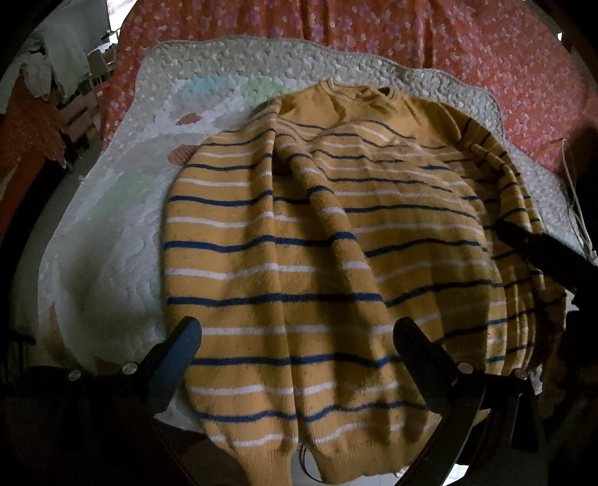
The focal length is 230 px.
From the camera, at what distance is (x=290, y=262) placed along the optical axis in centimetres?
16.2

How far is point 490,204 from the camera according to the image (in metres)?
0.24

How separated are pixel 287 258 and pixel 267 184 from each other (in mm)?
63

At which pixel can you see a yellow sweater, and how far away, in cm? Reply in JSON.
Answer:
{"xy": [299, 239], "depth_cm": 17.0}

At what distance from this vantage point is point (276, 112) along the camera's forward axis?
23.7cm

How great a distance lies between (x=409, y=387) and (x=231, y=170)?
234 mm

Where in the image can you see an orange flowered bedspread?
[430, 41]

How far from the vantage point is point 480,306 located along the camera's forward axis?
0.15m

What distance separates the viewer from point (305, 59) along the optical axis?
32.9 centimetres

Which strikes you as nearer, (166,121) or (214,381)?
(214,381)

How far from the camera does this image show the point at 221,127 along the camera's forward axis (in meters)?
0.31

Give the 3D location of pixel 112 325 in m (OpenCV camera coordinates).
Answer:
(-0.161, 0.064, 0.144)

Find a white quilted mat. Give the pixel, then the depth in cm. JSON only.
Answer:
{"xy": [112, 232], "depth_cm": 17.9}

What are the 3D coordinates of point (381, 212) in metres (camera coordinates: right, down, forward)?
(0.073, -0.034, 0.188)

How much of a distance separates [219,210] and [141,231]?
84 mm

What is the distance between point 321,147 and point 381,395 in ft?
0.79

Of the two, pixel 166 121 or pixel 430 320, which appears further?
pixel 166 121

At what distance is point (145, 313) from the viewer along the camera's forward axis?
153 millimetres

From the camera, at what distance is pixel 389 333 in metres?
0.13

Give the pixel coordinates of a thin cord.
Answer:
(575, 199)
